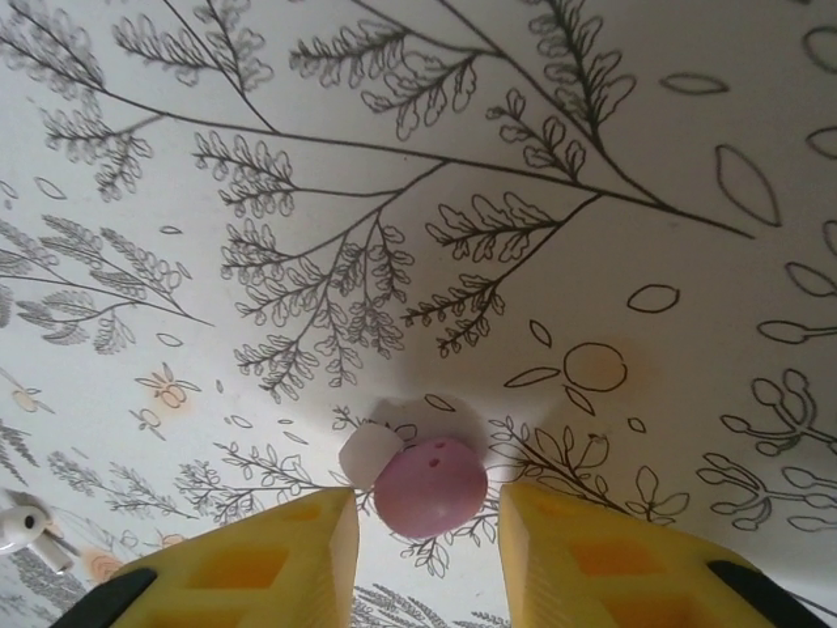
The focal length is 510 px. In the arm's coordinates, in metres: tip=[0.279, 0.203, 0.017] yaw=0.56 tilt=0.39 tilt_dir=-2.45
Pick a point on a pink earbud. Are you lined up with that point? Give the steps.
Pink earbud: pixel (432, 487)
Going straight down, the gripper lands at: (428, 508)
Error right in the image: about 0.001 m
Error up in the image: about 0.008 m
Image right, in the arm's axes = (cos(yaw), sin(yaw)) = (cos(0.56), sin(0.56)) = (0.847, 0.531)
Image up, in the arm's axes = (-sin(yaw), cos(yaw)) = (-0.531, 0.847)
Move = error right * image right + error up * image up = 0.001 * (0.847, 0.531) + 0.008 * (-0.531, 0.847) = (-0.003, 0.007) m
New position = tip + move = (0.279, 0.203) + (-0.003, 0.007) = (0.276, 0.210) m
Length of the move = sqrt((-0.003)^2 + 0.007^2) = 0.008 m
Lined up (within 0.02 m)? 0.008 < 0.02, so yes
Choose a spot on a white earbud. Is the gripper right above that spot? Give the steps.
White earbud: pixel (26, 530)
Going straight down, the gripper lands at: (428, 508)
Error right in the image: about -0.152 m
Error up in the image: about -0.073 m
Image right, in the arm's axes = (cos(yaw), sin(yaw)) = (cos(0.56), sin(0.56)) = (0.847, 0.531)
Image up, in the arm's axes = (-sin(yaw), cos(yaw)) = (-0.531, 0.847)
Move = error right * image right + error up * image up = -0.152 * (0.847, 0.531) + (-0.073) * (-0.531, 0.847) = (-0.090, -0.143) m
New position = tip + move = (0.279, 0.203) + (-0.090, -0.143) = (0.189, 0.060) m
Length of the move = sqrt((-0.090)^2 + (-0.143)^2) = 0.169 m
Lined up (within 0.02 m)? 0.169 >= 0.02, so no
